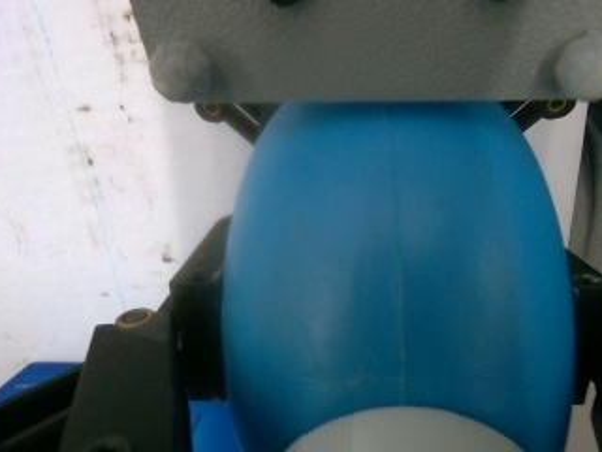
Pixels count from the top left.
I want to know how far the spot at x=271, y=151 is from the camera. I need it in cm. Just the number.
7.7
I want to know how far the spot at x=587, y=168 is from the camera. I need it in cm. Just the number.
32.6
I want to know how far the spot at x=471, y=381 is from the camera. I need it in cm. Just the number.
5.9
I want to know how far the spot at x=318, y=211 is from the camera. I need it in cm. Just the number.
6.6
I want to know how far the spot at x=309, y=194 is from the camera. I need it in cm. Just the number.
6.8
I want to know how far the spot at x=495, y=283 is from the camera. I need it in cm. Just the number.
6.0
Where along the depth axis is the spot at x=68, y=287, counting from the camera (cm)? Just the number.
29.8
